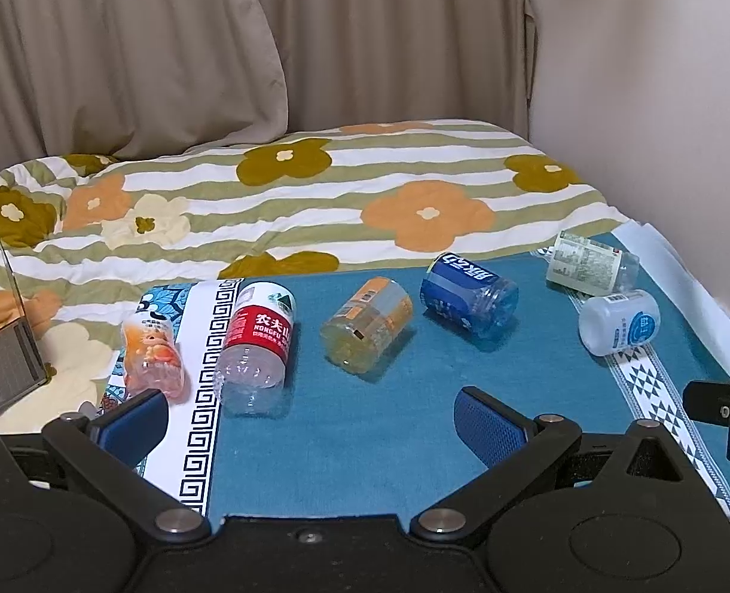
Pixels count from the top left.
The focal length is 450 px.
From the camera's viewpoint, the closer of pixel <180, 519> and pixel <50, 134> is pixel <180, 519>.
The camera is separated from pixel <102, 371> by 65 cm.
Measured from the camera, pixel <521, 122> sits behind pixel <288, 17> by 24 cm.
From the viewpoint of this photo, pixel <542, 587> is 5 cm away.
Relative to the camera, pixel <150, 89> sits at a depth of 122 cm.
